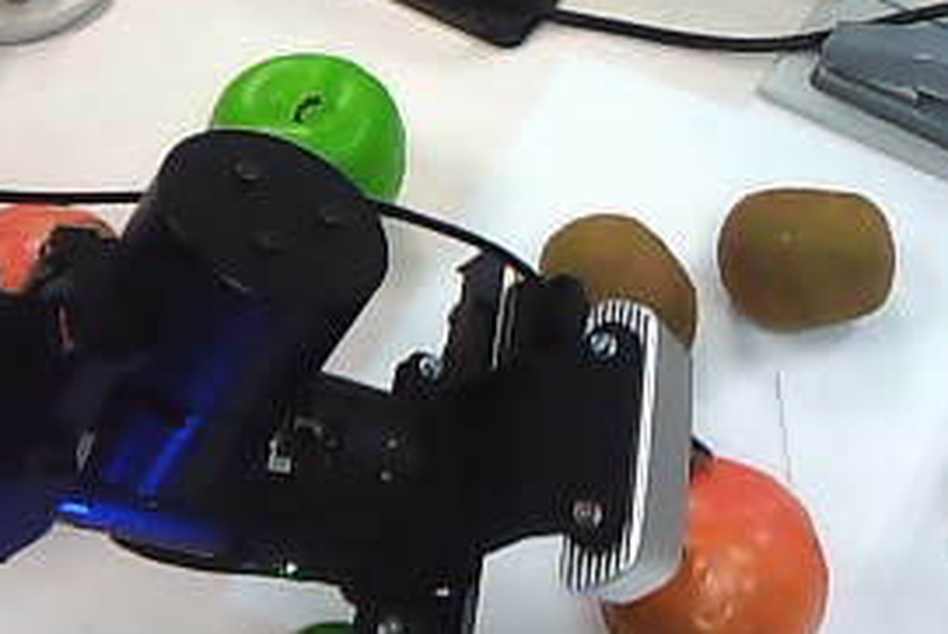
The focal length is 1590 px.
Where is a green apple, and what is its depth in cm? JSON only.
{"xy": [320, 103], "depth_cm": 63.0}
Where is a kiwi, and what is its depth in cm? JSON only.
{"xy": [802, 253], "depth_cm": 62.3}
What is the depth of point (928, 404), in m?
0.635
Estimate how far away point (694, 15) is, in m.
0.773
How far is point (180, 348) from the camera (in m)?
0.371
